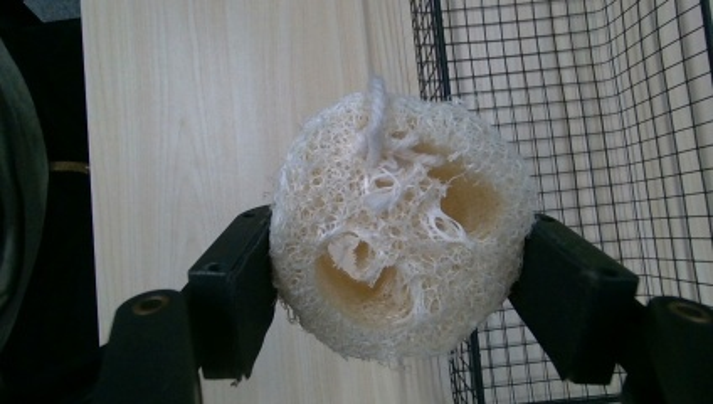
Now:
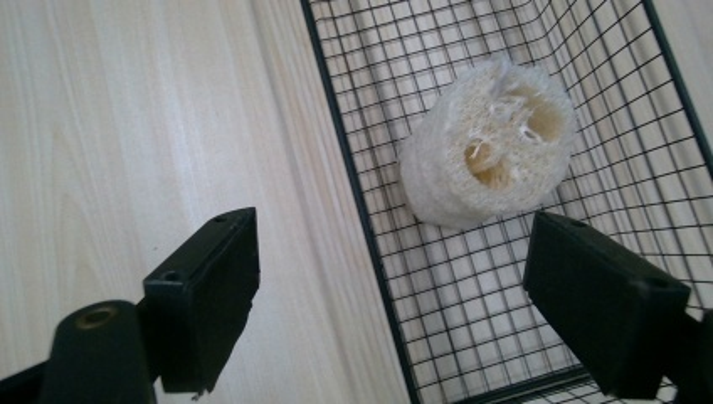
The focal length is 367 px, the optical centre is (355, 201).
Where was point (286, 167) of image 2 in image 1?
hidden
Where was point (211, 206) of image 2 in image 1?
hidden
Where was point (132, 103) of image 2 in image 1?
[250, 105]
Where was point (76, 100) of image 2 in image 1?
[203, 93]
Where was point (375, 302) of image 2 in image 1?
hidden
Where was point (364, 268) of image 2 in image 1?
hidden
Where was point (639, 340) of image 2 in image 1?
on the gripper
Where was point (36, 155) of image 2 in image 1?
[163, 136]
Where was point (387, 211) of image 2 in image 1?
hidden
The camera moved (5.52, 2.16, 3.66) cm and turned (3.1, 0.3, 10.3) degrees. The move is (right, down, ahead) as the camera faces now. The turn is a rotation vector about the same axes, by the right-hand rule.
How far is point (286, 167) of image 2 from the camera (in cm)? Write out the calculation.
Same point in image 1: hidden, so can't triangulate
Estimated depth ≈ 22.8 cm
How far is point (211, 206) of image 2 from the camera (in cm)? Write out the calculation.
Same point in image 1: hidden, so can't triangulate
Estimated depth ≈ 22.5 cm
